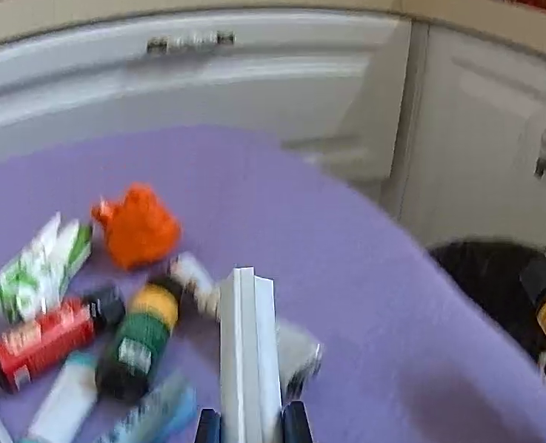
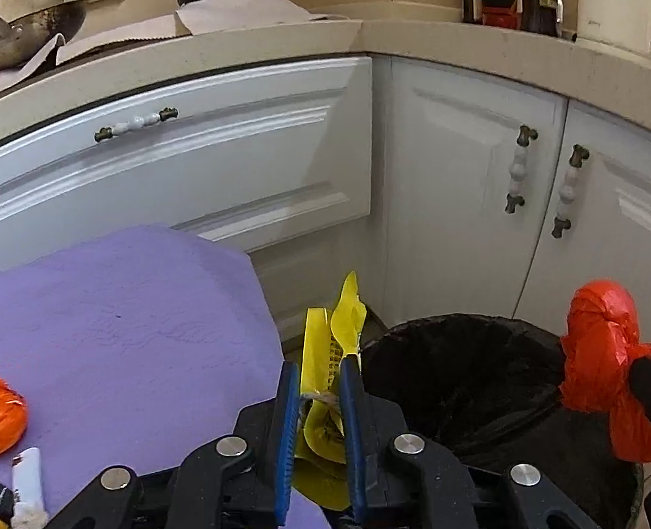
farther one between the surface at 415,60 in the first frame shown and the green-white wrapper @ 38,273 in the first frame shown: the surface at 415,60 in the first frame shown
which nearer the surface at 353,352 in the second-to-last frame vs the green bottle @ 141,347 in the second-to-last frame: the green bottle @ 141,347 in the second-to-last frame
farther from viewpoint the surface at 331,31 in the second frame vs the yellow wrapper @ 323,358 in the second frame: the surface at 331,31 in the second frame
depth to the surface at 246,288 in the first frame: 14cm
